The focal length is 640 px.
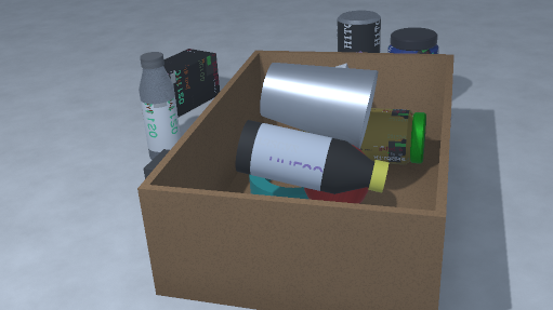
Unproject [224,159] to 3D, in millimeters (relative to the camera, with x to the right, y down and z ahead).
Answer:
(-62, 5, 765)

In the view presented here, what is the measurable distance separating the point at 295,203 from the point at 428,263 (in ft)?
0.377

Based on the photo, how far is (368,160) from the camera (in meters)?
0.620

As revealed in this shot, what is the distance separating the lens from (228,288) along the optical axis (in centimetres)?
58.9

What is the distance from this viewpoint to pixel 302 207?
0.528 metres

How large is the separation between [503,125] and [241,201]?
50.9cm

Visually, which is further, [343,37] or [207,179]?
[343,37]

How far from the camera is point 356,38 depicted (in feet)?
3.229

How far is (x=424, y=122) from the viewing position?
78.1 cm

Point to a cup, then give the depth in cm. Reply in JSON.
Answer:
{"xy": [319, 99], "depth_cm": 68.2}

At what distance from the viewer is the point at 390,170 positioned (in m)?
0.808

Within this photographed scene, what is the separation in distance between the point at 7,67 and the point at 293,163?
88.2cm

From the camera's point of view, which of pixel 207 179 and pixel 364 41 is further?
pixel 364 41

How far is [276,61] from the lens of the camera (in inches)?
34.55

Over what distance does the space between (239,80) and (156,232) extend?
11.14 inches

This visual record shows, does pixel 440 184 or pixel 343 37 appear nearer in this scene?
pixel 440 184

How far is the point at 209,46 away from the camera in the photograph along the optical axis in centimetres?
130.6

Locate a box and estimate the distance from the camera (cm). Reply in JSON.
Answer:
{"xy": [193, 78], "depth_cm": 100.3}

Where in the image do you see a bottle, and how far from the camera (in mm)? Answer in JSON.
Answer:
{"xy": [306, 160], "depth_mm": 609}

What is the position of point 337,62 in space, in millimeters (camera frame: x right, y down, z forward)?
(80, -123, 857)
